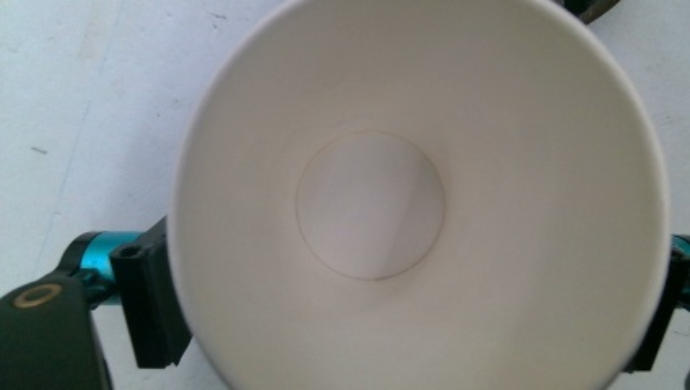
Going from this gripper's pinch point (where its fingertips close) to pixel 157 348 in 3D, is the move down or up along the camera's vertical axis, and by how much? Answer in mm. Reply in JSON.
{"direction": "down", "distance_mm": 20}

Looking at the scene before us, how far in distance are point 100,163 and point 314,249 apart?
88 millimetres

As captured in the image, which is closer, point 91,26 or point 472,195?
point 472,195

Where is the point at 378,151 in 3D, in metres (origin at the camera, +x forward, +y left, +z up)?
(0.103, -0.010, 0.013)

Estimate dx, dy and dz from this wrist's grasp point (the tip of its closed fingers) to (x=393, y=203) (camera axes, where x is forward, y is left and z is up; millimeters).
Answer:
(-6, -5, 5)

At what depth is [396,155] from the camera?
10.4 cm

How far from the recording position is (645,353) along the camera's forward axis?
62mm

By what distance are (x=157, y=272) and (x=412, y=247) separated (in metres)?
0.070

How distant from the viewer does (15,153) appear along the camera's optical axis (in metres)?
0.127

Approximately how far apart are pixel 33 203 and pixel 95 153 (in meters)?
0.028

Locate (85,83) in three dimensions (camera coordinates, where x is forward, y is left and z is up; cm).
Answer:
(12.8, 9.5, 4.1)

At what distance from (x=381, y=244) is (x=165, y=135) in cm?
8.7

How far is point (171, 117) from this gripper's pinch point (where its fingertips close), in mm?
83

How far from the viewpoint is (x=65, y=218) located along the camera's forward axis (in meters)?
0.127

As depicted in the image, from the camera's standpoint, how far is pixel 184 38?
129 mm

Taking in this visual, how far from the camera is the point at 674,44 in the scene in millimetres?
134

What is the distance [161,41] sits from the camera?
0.422 feet

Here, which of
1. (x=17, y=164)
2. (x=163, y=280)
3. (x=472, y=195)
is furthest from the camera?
(x=17, y=164)

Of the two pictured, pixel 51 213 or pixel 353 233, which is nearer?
pixel 353 233

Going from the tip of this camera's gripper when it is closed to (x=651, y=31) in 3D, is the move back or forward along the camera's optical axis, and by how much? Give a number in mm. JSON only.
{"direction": "forward", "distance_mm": 20}

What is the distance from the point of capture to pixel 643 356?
2.44 inches

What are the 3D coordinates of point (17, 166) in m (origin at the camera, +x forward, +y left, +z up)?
(0.127, 0.118, 0.010)

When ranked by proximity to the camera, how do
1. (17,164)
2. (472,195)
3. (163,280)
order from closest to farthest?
(163,280) < (472,195) < (17,164)

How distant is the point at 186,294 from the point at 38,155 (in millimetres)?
119

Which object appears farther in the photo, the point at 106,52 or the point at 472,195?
the point at 106,52

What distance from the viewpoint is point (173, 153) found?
0.420ft

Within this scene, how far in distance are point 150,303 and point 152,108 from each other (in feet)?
0.305
